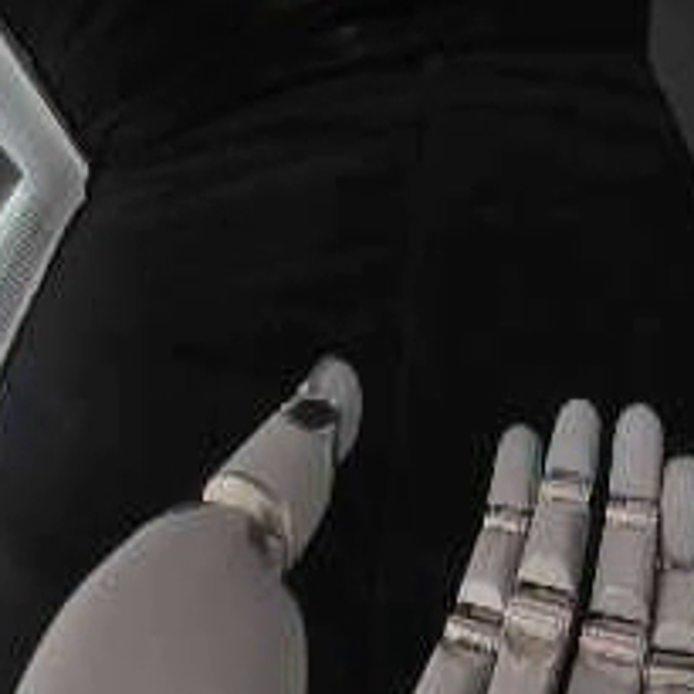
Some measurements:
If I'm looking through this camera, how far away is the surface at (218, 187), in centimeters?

116.3 centimeters

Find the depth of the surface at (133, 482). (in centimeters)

78.8 centimeters

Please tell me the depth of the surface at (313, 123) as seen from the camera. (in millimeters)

1161 millimeters

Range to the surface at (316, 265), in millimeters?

888 millimeters

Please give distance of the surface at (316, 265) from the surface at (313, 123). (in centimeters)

43.2 centimeters

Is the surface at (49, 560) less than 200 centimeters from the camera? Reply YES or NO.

YES

